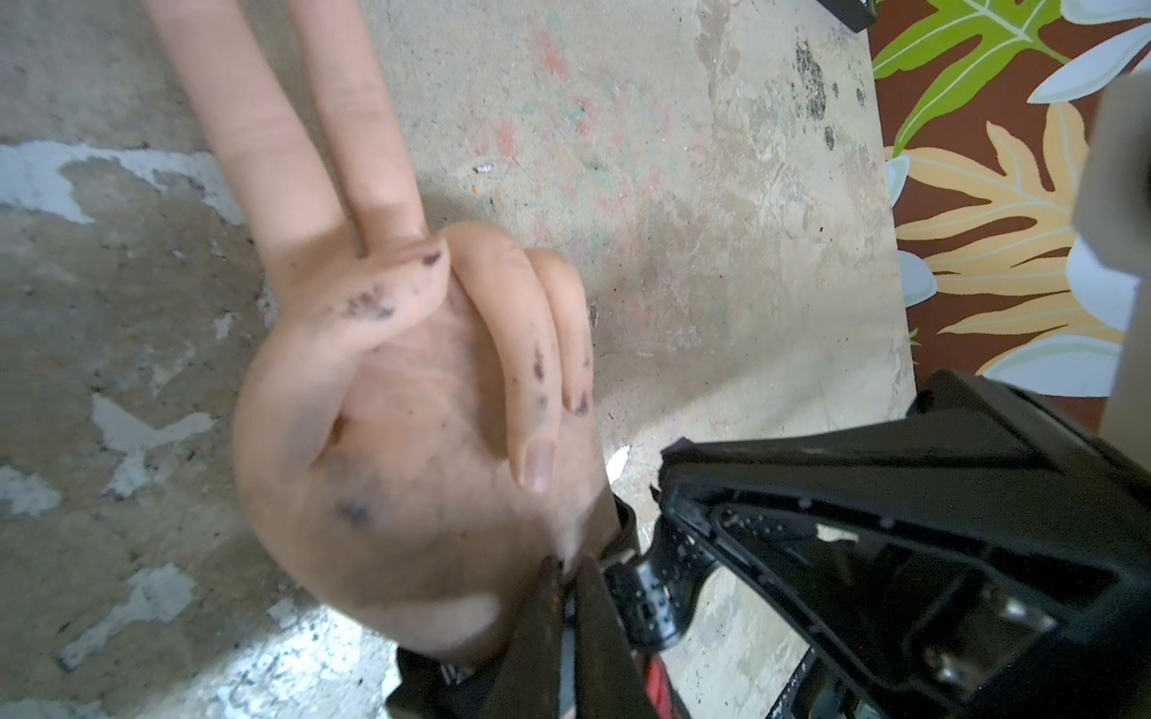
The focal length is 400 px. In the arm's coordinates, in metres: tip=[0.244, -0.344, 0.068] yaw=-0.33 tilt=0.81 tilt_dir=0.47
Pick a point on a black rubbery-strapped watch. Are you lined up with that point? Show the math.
Black rubbery-strapped watch: pixel (441, 690)
Going straight down, the gripper lands at: (565, 578)
Error right in the image: about -0.026 m
Error up in the image: about -0.020 m
Image right, in the arm's axes = (cos(yaw), sin(yaw)) = (cos(-0.33), sin(-0.33)) = (0.946, -0.324)
Image up, in the arm's axes = (-sin(yaw), cos(yaw)) = (0.324, 0.946)
Move = error right * image right + error up * image up = -0.026 * (0.946, -0.324) + (-0.020) * (0.324, 0.946) = (-0.031, -0.010) m
New position = tip + move = (0.244, -0.344) + (-0.031, -0.010) = (0.213, -0.354) m
Distance to move = sqrt((-0.031)^2 + (-0.010)^2) = 0.033 m
Lined up (within 0.02 m)? 0.033 >= 0.02, so no
